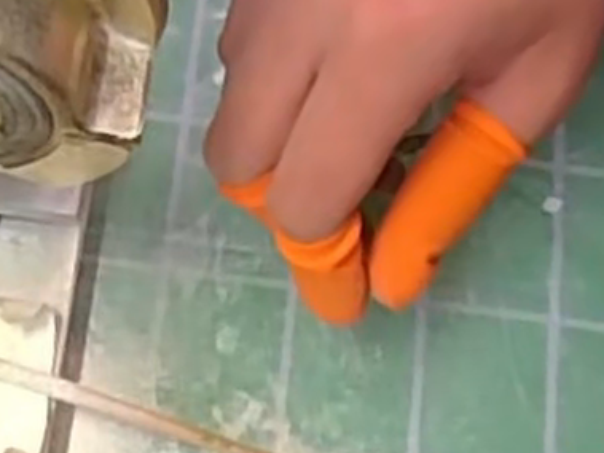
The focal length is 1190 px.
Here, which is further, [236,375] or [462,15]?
[236,375]

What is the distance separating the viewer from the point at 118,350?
350 millimetres

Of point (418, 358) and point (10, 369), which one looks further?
point (418, 358)

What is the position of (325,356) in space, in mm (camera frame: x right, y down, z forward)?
(7, 38, 357)

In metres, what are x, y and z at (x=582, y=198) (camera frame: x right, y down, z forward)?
(0.085, -0.009, 0.375)

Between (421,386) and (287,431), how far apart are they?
0.135ft

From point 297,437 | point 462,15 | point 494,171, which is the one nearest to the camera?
point 462,15

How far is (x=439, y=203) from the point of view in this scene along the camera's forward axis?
11.89 inches

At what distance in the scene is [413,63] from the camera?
0.870ft

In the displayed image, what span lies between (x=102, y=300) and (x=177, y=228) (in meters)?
0.031

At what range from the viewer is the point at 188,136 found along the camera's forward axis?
36.8cm

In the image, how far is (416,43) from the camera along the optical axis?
0.264 m

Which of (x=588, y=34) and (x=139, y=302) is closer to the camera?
(x=588, y=34)

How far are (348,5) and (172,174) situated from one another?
0.119 m

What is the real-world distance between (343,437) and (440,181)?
90 mm

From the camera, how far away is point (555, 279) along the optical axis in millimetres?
367

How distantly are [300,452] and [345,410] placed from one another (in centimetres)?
1.8

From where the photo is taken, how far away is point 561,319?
36.4 centimetres

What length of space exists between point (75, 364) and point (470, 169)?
13.0 centimetres

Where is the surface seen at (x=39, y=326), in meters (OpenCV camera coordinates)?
(-0.072, 0.027, 0.323)

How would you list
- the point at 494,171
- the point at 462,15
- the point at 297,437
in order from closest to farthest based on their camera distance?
the point at 462,15
the point at 494,171
the point at 297,437

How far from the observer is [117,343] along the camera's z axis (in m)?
0.350

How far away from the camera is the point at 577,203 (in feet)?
1.226
